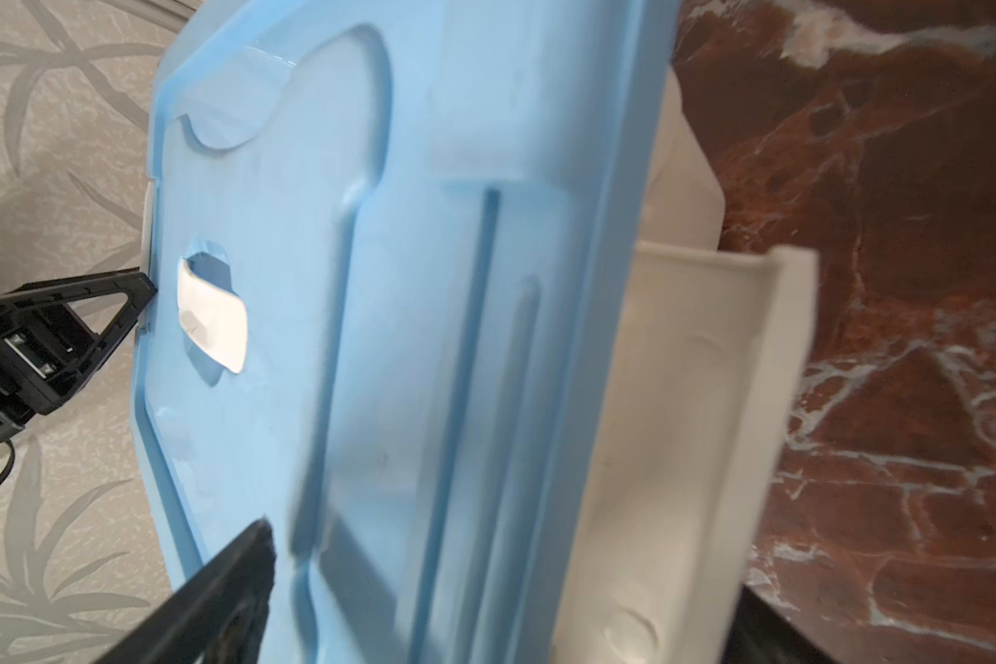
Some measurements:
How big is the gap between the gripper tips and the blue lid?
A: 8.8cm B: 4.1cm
A
